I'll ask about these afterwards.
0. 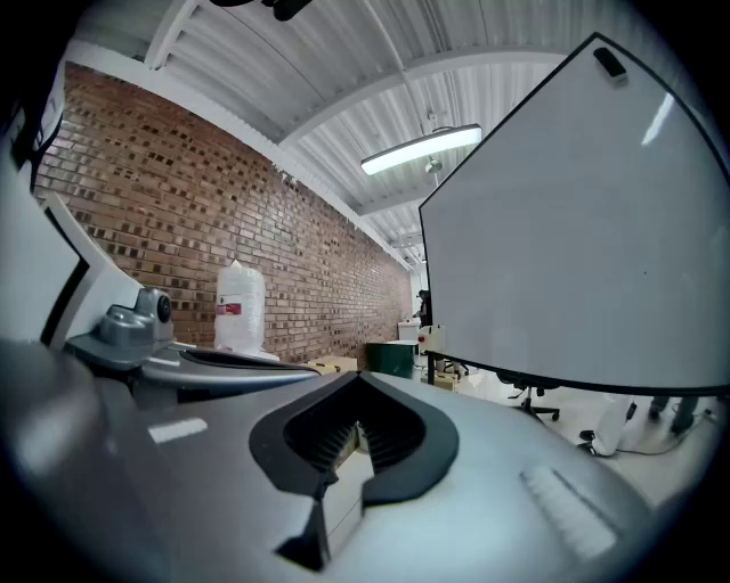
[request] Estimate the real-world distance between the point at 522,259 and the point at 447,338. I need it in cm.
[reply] 49 cm.
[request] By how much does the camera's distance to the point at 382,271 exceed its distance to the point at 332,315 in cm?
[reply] 148 cm.
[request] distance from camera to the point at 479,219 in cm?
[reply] 59 cm.
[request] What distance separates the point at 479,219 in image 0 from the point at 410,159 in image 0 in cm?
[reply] 128 cm.
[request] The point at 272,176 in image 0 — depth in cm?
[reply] 129 cm.
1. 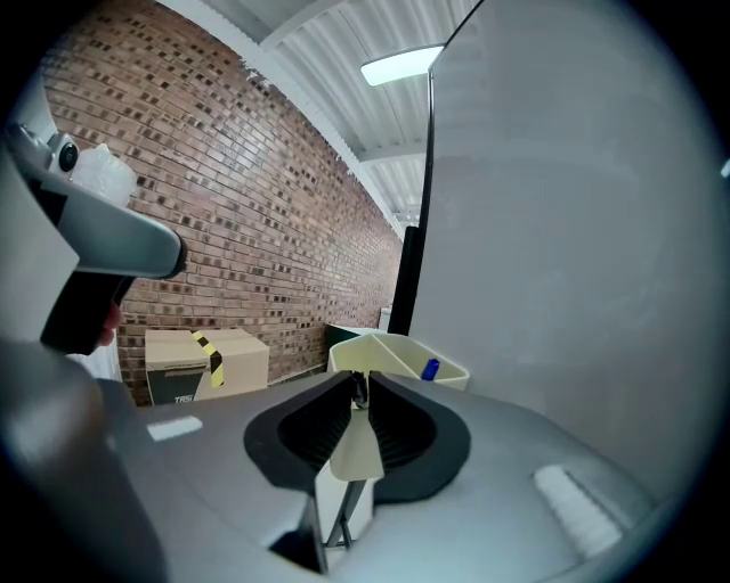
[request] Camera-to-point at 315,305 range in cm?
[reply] 168 cm.
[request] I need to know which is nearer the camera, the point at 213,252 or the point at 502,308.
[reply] The point at 502,308.
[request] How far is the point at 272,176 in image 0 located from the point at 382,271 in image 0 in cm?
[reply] 252 cm.
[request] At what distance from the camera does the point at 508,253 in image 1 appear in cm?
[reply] 11 cm.
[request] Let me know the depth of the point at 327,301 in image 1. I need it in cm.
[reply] 185 cm.
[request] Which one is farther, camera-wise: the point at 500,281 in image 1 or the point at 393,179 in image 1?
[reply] The point at 393,179 in image 1.
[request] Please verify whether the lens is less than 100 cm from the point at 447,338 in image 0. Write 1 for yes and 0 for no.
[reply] 1
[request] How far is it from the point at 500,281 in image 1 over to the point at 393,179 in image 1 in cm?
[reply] 300 cm.
